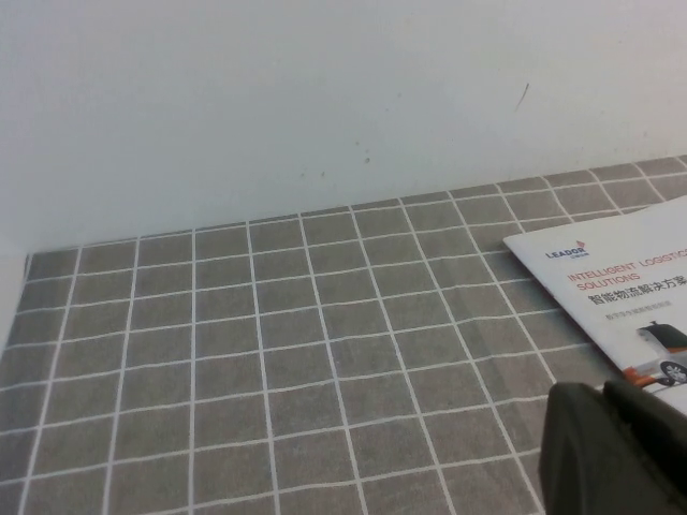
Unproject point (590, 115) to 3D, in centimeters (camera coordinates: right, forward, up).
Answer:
(24.8, 64.6, 14.9)

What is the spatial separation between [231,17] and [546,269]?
12.88 inches

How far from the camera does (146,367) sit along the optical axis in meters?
0.48

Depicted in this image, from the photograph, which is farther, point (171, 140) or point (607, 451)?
point (171, 140)

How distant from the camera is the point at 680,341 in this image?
0.47 meters

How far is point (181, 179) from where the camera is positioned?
59.3 cm

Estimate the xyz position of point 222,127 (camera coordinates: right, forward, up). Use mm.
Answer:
(-102, 566, 121)

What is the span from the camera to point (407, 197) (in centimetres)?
65.9

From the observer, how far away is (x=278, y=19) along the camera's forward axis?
51.1 cm

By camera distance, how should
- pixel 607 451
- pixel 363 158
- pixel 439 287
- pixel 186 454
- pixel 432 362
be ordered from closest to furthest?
pixel 607 451 → pixel 186 454 → pixel 432 362 → pixel 439 287 → pixel 363 158

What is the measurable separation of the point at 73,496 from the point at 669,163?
63.4 centimetres

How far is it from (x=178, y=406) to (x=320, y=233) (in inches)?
9.01

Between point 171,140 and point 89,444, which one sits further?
point 171,140

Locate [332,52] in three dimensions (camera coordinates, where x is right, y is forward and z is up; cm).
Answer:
(-0.6, 54.0, 17.8)

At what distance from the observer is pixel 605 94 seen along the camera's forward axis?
634mm

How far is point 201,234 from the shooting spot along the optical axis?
62.1 cm

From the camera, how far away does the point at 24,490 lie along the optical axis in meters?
0.40

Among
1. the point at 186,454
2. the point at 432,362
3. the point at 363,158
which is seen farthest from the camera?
the point at 363,158

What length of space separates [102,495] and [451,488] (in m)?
0.21

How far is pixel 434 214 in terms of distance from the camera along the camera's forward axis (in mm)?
633

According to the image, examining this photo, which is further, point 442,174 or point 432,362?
point 442,174

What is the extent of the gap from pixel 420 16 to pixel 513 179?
0.22 metres

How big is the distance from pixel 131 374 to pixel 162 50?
9.84 inches
